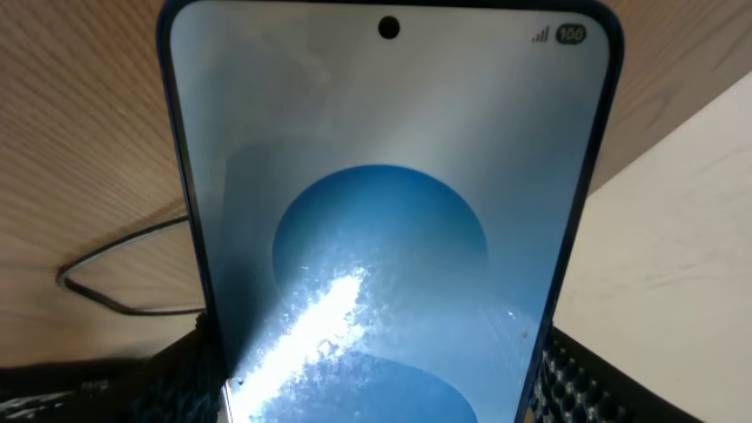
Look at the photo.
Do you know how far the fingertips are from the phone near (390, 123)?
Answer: 2.2 inches
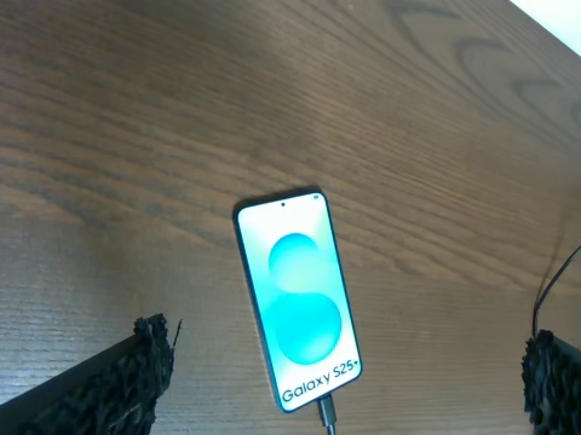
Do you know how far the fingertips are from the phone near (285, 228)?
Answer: 8.1 inches
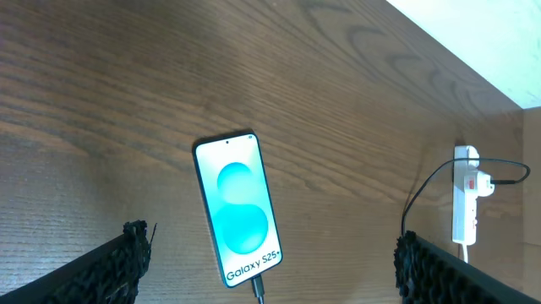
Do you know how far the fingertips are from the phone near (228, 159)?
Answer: 8.1 inches
